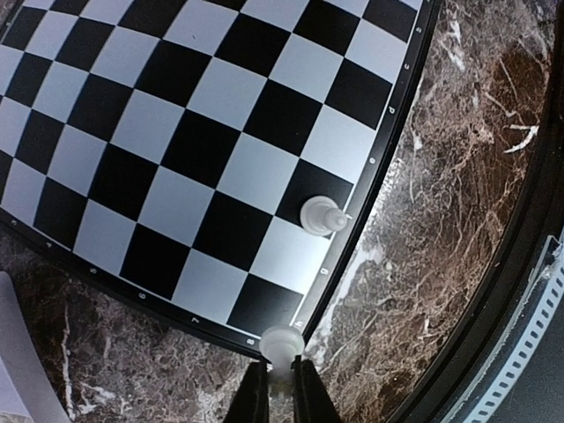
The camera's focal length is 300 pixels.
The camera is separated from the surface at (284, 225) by 15.0 cm.
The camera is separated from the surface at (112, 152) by 14.0 cm.
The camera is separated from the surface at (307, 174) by 14.9 cm.
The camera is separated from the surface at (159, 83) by 14.0 cm.
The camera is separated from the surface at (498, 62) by 17.4 cm.
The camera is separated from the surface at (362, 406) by 18.1 cm.
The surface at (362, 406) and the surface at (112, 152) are 22.9 cm apart.
